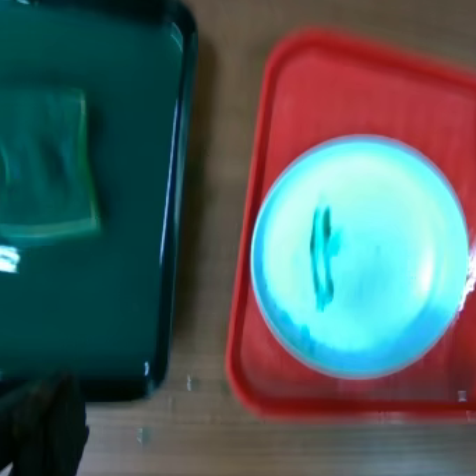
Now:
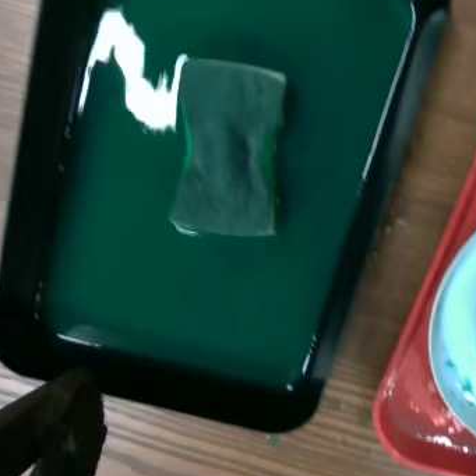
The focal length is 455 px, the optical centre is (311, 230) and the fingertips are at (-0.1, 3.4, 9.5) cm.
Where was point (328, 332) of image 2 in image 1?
[167, 306]
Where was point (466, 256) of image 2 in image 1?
[270, 218]
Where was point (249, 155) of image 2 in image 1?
[62, 161]
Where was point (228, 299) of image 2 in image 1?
[69, 300]
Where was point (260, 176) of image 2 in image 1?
[75, 177]
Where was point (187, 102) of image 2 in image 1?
out of view
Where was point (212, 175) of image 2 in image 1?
[31, 182]
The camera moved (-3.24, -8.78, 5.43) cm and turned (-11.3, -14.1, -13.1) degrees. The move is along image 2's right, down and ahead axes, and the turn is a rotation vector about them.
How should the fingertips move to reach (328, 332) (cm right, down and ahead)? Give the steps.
Same point in image 1: (167, 306)
Lens distortion: small
Corrected for the turn = (167, 306) rotated by (11.3, 14.1, 13.1) degrees = (281, 194)
Shift in y = 194 - 332 = -138 px
Pixels from centre = 194 - 230 = -36 px
Depth = (focal length * move down - pixels from centre * move ahead) / shift = (455 * (-8.78) - (-36) * 5.43) / (-138) = (-3994.9 - (-195.48)) / (-138) = -3799.42 / (-138) = 27.5 cm
Right of the camera = (x - centre x) * depth / focal length = (328 - 311) * 27.5 / 455 = 1.0 cm
Down from the camera = (y - centre y) * depth / focal length = (332 - 230) * 27.5 / 455 = 6.2 cm
Offset = (right, down, depth) - fingertips = (1.0, 6.2, 27.5) - (-0.1, 3.4, 9.5) = (1.1, 2.8, 18.0) cm
Between the fingers? no
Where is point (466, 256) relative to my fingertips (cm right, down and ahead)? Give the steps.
Same point in image 1: (270, 218)
Lens distortion: small
Corrected for the turn = (270, 218) rotated by (11.3, 14.1, 13.1) degrees = (397, 130)
Shift in y = 130 - 256 = -126 px
Pixels from centre = 130 - 230 = -100 px
Depth = (focal length * move down - pixels from centre * move ahead) / shift = (455 * (-8.78) - (-100) * 5.43) / (-126) = (-3994.9 - (-543)) / (-126) = -3451.9 / (-126) = 27.4 cm
Right of the camera = (x - centre x) * depth / focal length = (466 - 311) * 27.4 / 455 = 9.3 cm
Down from the camera = (y - centre y) * depth / focal length = (256 - 230) * 27.4 / 455 = 1.6 cm
Offset = (right, down, depth) - fingertips = (9.3, 1.6, 27.4) - (-0.1, 3.4, 9.5) = (9.4, -1.8, 17.9) cm
Between the fingers? no
